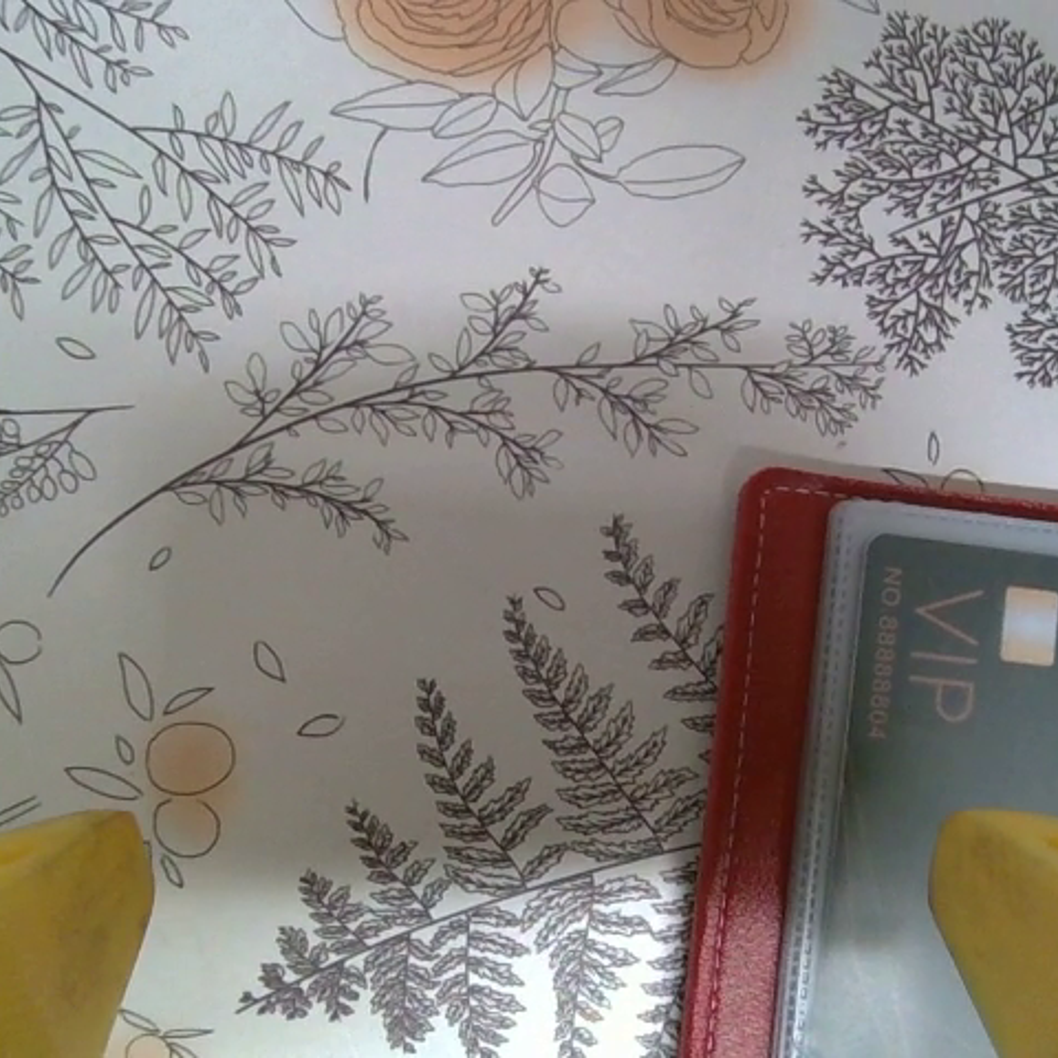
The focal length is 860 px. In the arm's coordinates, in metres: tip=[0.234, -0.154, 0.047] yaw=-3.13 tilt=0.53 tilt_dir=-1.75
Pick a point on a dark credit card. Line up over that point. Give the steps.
Dark credit card: at (1015, 664)
Spot straight below the gripper: (544, 774)
Error right in the image ~ 0.068 m
Error up in the image ~ 0.016 m
Image right, in the arm's axes = (cos(yaw), sin(yaw)) = (cos(-3.13), sin(-3.13)) = (-1.000, -0.012)
Image up, in the arm's axes = (-sin(yaw), cos(yaw)) = (0.012, -1.000)
Move = error right * image right + error up * image up = 0.068 * (-1.000, -0.012) + 0.016 * (0.012, -1.000) = (-0.068, -0.017) m
New position = tip + move = (0.234, -0.154) + (-0.068, -0.017) = (0.166, -0.171) m
Length of the move = sqrt((-0.068)**2 + (-0.017)**2) = 0.070 m
Lined up before the move (within 0.02 m)? 0.070 >= 0.02, so no
